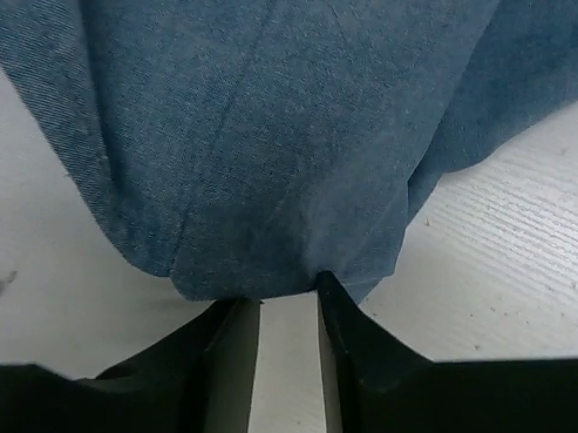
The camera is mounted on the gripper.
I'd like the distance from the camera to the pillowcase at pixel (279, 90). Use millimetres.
120
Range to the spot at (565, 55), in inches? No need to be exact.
7
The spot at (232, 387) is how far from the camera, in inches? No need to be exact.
4
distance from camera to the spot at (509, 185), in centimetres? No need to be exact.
19
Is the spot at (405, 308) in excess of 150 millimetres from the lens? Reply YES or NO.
YES
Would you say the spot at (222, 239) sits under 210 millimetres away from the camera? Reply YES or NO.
YES
